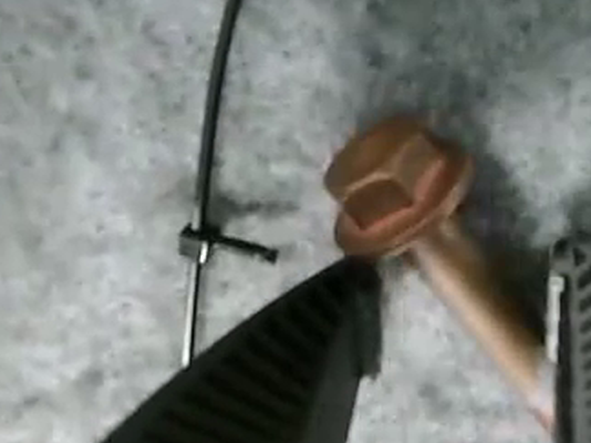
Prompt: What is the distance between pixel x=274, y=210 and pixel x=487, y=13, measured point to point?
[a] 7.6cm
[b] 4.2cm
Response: b

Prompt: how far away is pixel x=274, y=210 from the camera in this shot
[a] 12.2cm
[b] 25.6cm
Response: a

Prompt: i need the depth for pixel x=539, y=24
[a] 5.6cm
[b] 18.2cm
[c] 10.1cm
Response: c

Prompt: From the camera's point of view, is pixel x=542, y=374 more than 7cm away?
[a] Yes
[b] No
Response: a

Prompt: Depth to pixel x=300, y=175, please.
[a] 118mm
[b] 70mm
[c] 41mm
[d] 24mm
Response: a

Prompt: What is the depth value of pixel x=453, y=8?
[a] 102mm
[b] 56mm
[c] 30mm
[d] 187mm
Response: a

